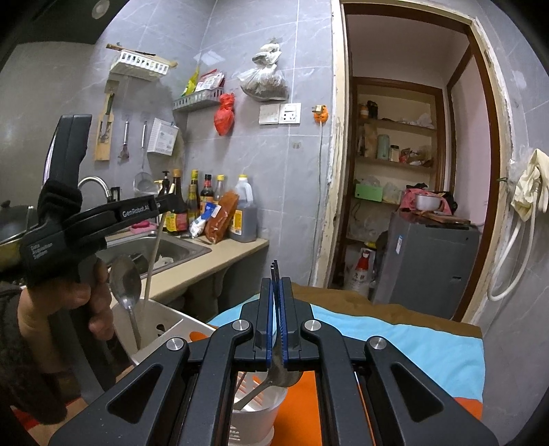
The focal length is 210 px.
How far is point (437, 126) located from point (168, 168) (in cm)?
215.3

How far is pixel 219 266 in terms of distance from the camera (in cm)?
59.3

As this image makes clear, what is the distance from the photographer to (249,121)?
79.7 centimetres

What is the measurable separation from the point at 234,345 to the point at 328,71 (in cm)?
87.2

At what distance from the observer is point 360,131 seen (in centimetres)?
171.0

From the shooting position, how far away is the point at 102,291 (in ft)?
0.39

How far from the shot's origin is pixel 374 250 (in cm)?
174.2

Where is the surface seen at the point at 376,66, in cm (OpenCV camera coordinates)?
(102.1, -159.0, 140.9)

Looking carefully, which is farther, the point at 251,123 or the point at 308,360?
the point at 251,123

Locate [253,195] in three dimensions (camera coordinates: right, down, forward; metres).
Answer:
(-0.078, -0.139, 0.853)

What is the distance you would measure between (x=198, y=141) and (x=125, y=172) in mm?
393

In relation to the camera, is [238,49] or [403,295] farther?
[403,295]

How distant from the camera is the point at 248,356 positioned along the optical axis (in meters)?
0.07

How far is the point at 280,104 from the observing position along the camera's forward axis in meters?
0.72

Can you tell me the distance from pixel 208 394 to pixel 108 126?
96.2 centimetres

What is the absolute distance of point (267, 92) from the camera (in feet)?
2.20

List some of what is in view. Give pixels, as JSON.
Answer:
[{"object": "holder", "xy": [256, 408]}, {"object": "fork", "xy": [275, 271]}]

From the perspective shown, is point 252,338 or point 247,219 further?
point 247,219
